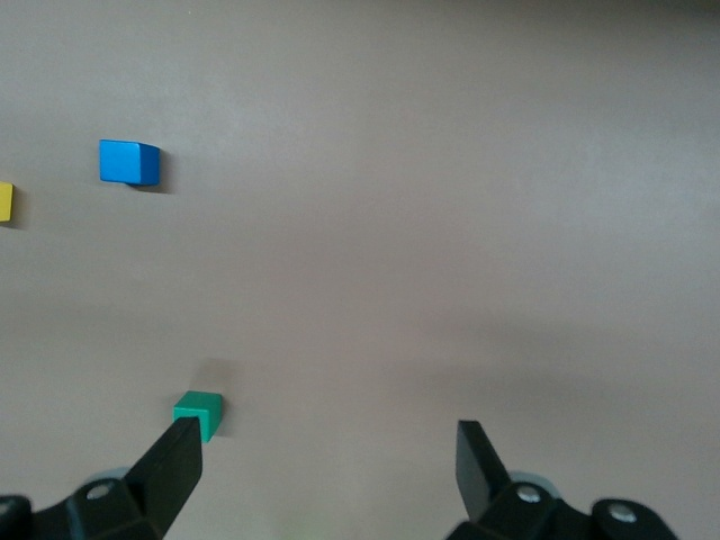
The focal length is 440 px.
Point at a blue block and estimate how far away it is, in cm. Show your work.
Position in the image: (128, 162)
Edge pixels: (129, 142), (129, 183)
Span in the image = 183 − 142 = 41 px
Physical span ≈ 4.9 cm
Depth = focal length × physical span / span in the image = 440 × 4.9 / 41 = 52.6 cm
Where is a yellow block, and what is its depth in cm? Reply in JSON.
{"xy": [6, 188], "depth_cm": 56.4}
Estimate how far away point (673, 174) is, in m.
0.574
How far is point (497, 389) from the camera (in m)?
0.628
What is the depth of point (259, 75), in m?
0.552
